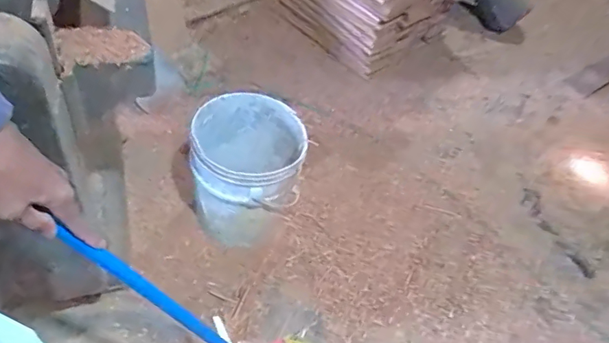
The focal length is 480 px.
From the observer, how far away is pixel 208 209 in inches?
54.52

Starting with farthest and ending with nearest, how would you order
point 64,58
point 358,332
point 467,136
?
point 467,136
point 358,332
point 64,58

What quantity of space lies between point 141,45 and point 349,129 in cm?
128.1

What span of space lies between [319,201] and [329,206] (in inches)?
1.54

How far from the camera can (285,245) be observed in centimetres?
156.0

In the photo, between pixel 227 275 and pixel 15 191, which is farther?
pixel 227 275

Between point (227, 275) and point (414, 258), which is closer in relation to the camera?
point (227, 275)

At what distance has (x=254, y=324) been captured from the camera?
53.23 inches

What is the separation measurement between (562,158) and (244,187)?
56.31 inches

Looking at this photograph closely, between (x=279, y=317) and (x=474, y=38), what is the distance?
1757mm

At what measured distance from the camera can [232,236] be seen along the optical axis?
143.2 centimetres

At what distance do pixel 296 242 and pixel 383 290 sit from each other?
0.317 meters

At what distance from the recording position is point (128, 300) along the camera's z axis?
1359 mm

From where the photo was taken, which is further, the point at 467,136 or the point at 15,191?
the point at 467,136

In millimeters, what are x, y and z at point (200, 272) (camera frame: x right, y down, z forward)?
(-326, 317, 1462)

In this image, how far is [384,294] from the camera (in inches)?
59.36

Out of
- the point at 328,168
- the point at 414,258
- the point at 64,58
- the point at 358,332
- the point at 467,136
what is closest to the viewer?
the point at 64,58

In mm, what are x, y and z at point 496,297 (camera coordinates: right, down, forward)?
(629, 415, 1590)

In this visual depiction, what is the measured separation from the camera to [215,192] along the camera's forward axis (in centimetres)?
132.1

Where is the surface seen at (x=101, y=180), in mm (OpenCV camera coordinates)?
(-623, 28, 1426)

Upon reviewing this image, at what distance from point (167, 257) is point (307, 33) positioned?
1465mm

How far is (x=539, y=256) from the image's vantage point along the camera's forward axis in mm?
1724

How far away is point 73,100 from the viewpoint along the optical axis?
0.848 meters
